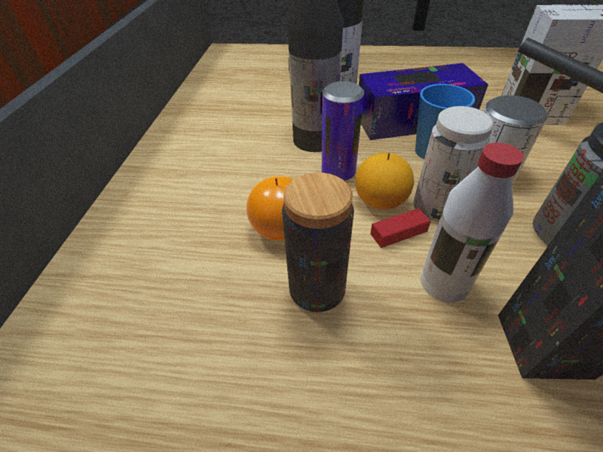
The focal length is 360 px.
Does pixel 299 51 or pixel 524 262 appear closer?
pixel 524 262

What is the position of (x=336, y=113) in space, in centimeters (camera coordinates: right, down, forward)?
(4.4, -14.3, 45.7)

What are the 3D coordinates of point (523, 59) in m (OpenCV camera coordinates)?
(0.365, -0.274, 0.592)

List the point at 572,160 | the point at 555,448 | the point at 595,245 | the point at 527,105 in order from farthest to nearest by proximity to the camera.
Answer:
the point at 527,105 > the point at 572,160 > the point at 555,448 > the point at 595,245

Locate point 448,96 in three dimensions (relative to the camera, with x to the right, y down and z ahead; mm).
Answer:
(225, -197, 550)

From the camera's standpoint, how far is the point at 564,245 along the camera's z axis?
0.280 metres

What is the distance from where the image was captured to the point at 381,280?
1.371 ft

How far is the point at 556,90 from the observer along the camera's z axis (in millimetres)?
587

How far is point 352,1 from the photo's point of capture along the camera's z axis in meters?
0.531

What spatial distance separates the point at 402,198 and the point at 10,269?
464 millimetres

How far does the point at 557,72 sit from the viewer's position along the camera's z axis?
22.35 inches

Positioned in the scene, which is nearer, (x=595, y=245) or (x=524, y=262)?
(x=595, y=245)

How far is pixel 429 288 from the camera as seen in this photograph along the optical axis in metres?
0.399

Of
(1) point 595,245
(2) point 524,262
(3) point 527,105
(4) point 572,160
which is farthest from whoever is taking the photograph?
(3) point 527,105

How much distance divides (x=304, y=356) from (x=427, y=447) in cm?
12.9

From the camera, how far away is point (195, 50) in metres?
0.848

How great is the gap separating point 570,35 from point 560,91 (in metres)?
0.089

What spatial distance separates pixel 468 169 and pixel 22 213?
51.0cm

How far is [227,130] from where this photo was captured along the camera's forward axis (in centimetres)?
64.8

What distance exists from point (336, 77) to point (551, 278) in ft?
1.228

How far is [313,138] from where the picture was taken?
577 millimetres

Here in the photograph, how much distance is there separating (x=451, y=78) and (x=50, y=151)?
595mm

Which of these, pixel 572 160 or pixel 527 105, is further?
pixel 527 105
